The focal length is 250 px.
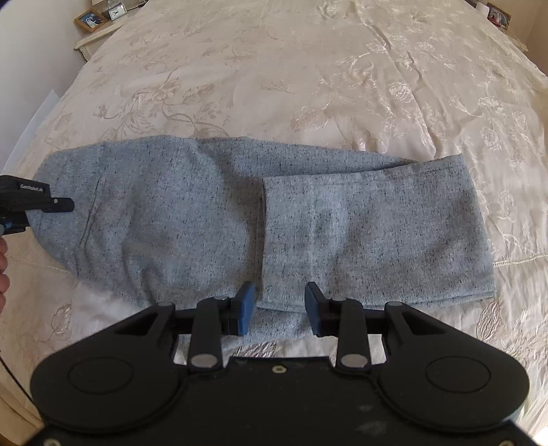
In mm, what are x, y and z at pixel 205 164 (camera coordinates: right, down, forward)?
(-89, -71, 286)

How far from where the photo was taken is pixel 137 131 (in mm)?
333

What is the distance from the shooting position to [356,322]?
7.7 centimetres

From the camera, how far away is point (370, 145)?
0.31 m

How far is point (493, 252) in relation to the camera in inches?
9.71

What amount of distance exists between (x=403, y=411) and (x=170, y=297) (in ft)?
0.81

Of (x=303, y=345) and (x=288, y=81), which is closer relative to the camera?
(x=303, y=345)

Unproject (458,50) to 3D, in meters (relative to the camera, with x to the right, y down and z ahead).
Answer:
(0.504, -0.495, 0.452)

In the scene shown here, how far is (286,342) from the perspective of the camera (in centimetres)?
22.0

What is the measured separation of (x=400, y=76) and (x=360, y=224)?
336 mm

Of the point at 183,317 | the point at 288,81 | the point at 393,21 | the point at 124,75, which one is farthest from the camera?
the point at 393,21

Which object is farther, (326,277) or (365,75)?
(365,75)

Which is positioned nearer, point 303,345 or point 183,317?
point 183,317

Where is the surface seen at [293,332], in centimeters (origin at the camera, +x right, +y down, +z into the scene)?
(1.2, 9.9, 22.0)

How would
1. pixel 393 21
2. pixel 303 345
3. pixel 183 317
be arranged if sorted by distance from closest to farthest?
1. pixel 183 317
2. pixel 303 345
3. pixel 393 21

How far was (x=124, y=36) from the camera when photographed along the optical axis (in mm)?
566

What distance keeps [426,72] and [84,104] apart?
2.455 feet

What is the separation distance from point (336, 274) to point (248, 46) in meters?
0.47

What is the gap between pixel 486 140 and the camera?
1.057 ft

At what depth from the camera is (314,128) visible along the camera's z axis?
0.32 m

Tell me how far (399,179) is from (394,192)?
19 millimetres

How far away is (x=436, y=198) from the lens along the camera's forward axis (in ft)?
0.84

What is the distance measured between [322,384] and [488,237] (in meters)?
0.34
